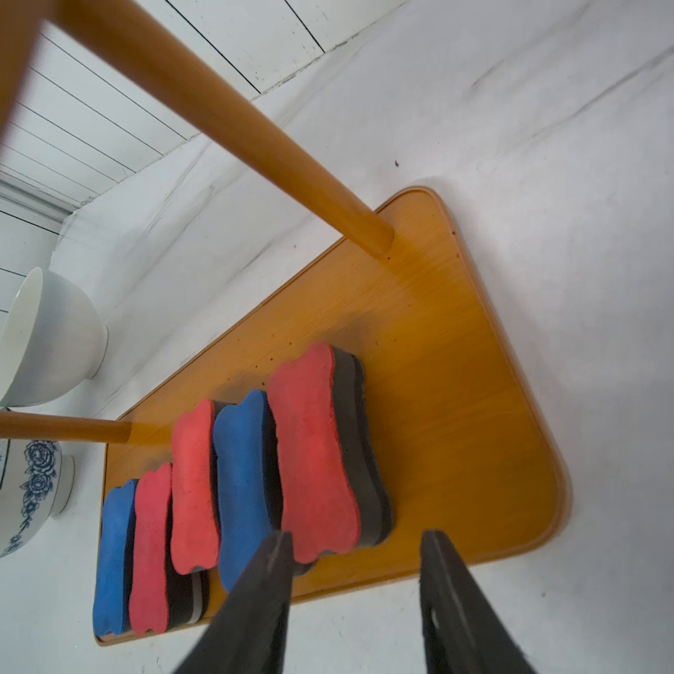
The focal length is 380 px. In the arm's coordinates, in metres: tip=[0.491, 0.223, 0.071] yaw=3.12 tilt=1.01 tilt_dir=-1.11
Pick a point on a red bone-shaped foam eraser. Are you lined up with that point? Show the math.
Red bone-shaped foam eraser: pixel (314, 455)
Where the gripper would land if it went straight down: (441, 539)
Offset right in the image ≈ -0.032 m
Offset up in the image ≈ 0.025 m
Image right, in the arm's axes = (cos(yaw), sin(yaw)) = (cos(3.12), sin(3.12)) = (-1.000, 0.022)
Image up, in the arm's axes = (-sin(yaw), cos(yaw)) = (-0.022, -1.000)
Move = offset right · image right + offset up · image up = -0.032 · (-1.000, 0.022) + 0.025 · (-0.022, -1.000) = (0.031, -0.026) m
Target = tip + move = (0.491, 0.223) + (0.031, -0.026) = (0.522, 0.197) m
Length of the move = √(0.031² + (-0.026)²) = 0.040 m
Lined up (within 0.02 m)? 0.040 ≥ 0.02, so no
